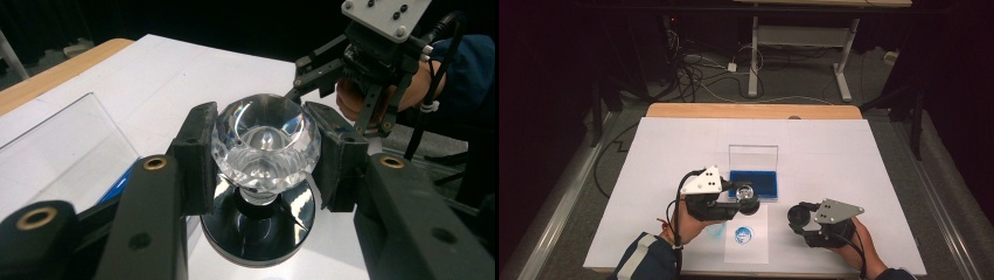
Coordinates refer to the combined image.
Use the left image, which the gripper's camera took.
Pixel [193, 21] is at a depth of 1013 millimeters.
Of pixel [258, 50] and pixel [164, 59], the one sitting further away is pixel [258, 50].
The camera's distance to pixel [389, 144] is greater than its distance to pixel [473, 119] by 1023 millimeters.
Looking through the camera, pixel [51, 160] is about 214 millimeters away.
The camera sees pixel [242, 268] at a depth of 215 millimeters.
